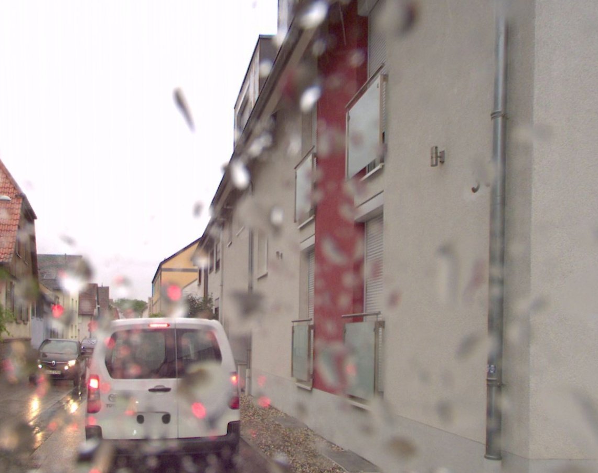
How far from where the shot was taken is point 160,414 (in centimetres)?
509

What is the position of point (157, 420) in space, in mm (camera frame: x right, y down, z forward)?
(-1512, 1933, 5085)

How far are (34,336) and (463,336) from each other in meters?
29.9

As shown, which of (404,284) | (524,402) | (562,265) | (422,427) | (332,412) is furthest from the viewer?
(332,412)

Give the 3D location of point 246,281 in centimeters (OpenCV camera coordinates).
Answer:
(-159, 130, 1506)

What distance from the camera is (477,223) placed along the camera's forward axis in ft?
15.7

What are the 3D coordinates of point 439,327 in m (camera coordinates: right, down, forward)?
(1.28, 0.87, 5.14)

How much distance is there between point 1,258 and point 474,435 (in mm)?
17951

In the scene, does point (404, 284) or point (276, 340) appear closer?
point (404, 284)

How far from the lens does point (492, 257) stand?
4317 millimetres

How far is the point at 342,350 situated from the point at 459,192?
9.36ft

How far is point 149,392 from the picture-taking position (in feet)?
16.8

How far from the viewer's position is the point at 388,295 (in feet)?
20.2

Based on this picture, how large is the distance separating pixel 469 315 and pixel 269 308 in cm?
755

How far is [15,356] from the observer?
1980cm

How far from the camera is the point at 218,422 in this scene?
5336 mm

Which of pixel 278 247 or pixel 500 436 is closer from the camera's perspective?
pixel 500 436

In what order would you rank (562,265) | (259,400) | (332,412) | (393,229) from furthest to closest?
(259,400), (332,412), (393,229), (562,265)

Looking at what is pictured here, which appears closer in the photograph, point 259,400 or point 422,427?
point 422,427

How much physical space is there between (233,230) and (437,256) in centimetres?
1320

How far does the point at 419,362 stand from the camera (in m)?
5.37

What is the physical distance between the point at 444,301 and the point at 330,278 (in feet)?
10.1

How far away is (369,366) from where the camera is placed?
20.5ft
